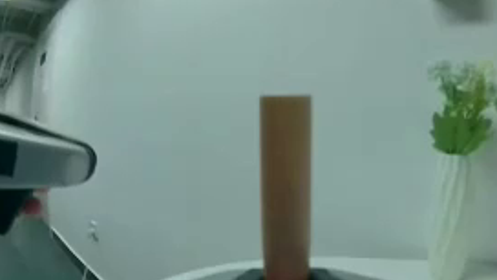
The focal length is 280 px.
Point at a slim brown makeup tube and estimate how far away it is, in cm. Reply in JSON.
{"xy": [284, 209], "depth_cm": 9.1}
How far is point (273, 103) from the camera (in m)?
0.088
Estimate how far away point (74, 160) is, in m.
0.133
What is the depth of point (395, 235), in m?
0.533
